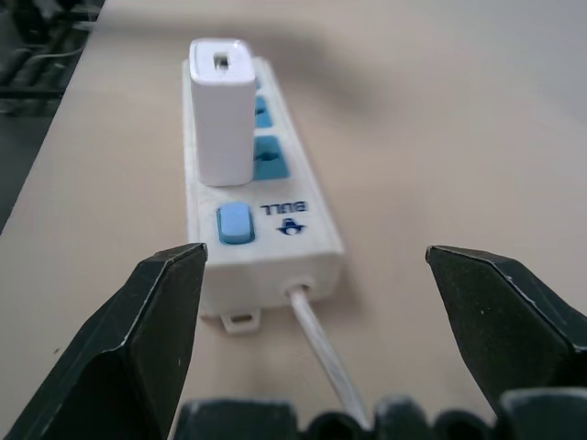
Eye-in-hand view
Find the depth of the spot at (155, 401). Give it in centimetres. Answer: About 6.5 cm
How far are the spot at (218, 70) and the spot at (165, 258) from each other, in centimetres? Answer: About 8.7 cm
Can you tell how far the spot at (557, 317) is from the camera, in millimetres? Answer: About 63 mm
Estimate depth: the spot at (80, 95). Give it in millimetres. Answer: About 264 mm
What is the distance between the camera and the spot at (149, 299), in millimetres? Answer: About 66 mm
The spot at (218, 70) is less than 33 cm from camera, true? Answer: Yep
